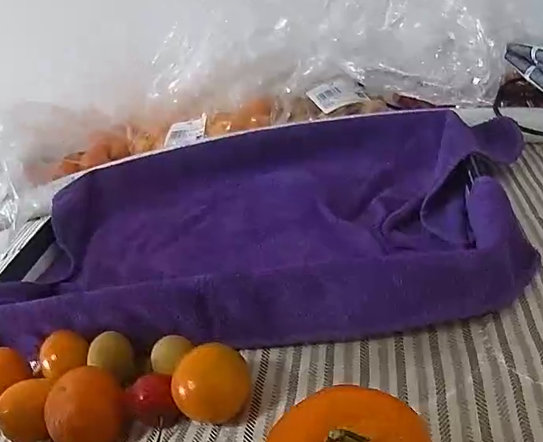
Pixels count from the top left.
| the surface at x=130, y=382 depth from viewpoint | 23 centimeters |
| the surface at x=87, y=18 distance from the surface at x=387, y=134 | 42 centimeters |
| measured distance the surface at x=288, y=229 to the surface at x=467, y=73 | 20 centimeters |
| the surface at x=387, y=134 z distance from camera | 37 centimeters |
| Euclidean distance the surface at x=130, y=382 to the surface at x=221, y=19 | 42 centimeters |
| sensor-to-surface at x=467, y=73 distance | 37 centimeters |
